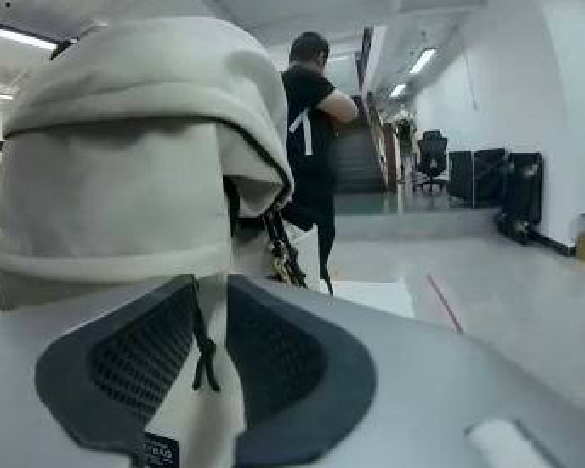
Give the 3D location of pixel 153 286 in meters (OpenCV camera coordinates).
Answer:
(-0.052, 0.023, 0.094)

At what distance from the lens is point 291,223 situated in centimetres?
28.7

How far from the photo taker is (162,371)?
0.09 metres

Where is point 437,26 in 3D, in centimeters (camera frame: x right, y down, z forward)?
(244.9, -281.6, 299.3)

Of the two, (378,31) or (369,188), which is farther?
(369,188)

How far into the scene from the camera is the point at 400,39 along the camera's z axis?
3.36 metres

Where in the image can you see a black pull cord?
[204, 359]

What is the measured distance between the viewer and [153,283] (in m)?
0.10

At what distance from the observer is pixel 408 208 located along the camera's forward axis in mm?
3992

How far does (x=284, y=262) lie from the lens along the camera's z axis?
0.26 meters

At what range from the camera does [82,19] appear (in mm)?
1452

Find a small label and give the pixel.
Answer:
[160, 451]

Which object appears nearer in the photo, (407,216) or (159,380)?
(159,380)

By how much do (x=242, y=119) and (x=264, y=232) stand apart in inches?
5.32

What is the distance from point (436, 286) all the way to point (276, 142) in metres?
2.34

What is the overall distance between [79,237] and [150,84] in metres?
0.12

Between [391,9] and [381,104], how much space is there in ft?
7.73

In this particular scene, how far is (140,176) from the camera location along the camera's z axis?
0.13 metres
